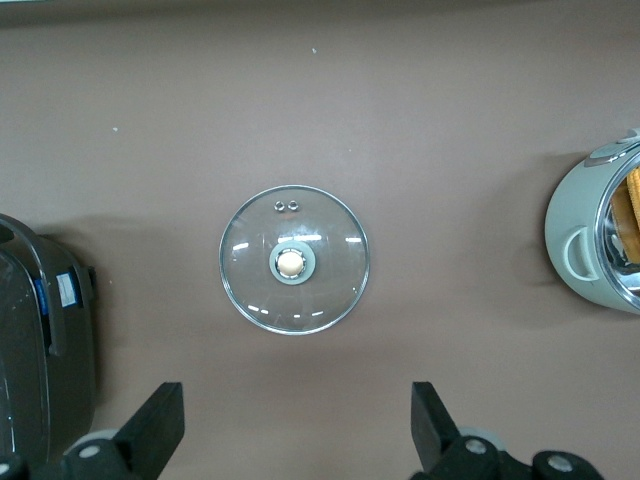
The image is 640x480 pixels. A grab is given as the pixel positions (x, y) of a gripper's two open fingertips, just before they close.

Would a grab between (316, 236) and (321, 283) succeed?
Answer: No

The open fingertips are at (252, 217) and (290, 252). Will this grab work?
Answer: No

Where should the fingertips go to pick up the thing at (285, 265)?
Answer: [[267, 263], [320, 262]]

